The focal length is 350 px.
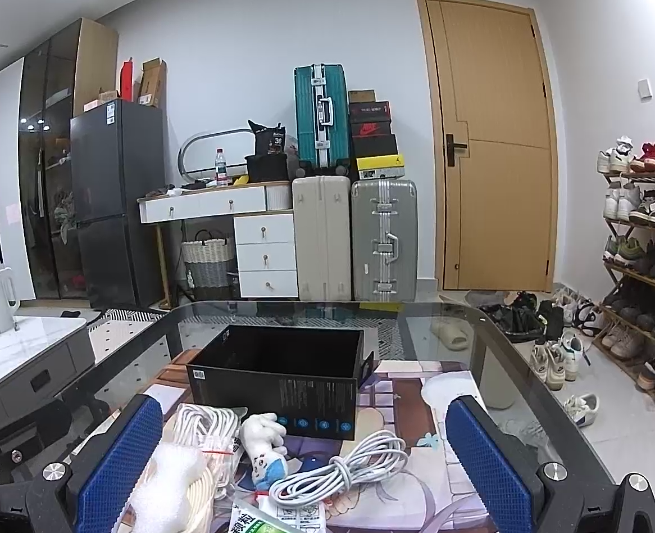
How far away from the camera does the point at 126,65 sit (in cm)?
191.2

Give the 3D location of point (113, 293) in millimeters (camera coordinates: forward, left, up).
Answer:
(2035, 1464, -152)

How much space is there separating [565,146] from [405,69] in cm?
124.7

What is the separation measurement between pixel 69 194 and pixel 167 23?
157.9 cm

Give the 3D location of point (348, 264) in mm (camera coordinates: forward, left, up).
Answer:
(1846, -110, 11)

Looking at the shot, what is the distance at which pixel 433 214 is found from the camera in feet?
7.197

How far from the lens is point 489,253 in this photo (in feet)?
7.218

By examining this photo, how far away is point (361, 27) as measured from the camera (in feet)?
6.433

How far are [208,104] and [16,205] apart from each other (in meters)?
1.913

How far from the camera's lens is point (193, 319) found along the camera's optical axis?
0.769 meters

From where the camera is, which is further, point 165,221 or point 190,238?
point 190,238

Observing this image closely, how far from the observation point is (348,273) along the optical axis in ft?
6.092

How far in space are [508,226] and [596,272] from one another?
70.5cm

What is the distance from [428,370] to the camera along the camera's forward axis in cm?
44.4

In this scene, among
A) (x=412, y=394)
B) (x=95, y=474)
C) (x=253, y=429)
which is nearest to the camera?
(x=95, y=474)

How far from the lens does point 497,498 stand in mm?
66

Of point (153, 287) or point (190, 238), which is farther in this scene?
point (190, 238)

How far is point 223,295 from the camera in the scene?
2.049 meters

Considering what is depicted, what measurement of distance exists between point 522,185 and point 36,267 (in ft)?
12.590

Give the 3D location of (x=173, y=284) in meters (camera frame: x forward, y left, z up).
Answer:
(2.232, 1.069, -0.112)

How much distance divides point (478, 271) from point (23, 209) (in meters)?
3.661

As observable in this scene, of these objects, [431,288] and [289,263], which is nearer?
[289,263]

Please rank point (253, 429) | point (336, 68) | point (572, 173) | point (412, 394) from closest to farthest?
point (253, 429) < point (412, 394) < point (336, 68) < point (572, 173)
